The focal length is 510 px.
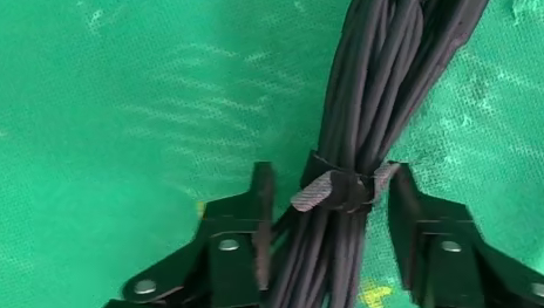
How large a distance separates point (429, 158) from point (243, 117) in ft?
0.221

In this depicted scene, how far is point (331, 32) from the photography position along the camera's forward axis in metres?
0.172

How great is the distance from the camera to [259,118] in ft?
0.588

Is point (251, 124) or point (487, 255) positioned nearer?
point (487, 255)

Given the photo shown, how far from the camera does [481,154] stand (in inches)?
6.94

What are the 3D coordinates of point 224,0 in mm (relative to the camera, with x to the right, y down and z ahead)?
(-15, -51, 172)

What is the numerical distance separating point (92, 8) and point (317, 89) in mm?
80

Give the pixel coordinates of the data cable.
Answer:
(372, 117)

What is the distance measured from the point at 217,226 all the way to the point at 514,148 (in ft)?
0.363

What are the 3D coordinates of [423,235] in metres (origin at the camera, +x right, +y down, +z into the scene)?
(0.037, 0.020, 0.122)

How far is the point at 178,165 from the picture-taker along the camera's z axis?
0.606 ft

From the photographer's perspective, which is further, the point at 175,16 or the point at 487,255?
the point at 175,16

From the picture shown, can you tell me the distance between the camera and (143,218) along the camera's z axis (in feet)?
0.622

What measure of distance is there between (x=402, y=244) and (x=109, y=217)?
10.9 cm

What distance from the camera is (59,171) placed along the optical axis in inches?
7.41

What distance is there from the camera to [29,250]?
0.641 ft

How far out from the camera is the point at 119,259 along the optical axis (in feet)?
0.635
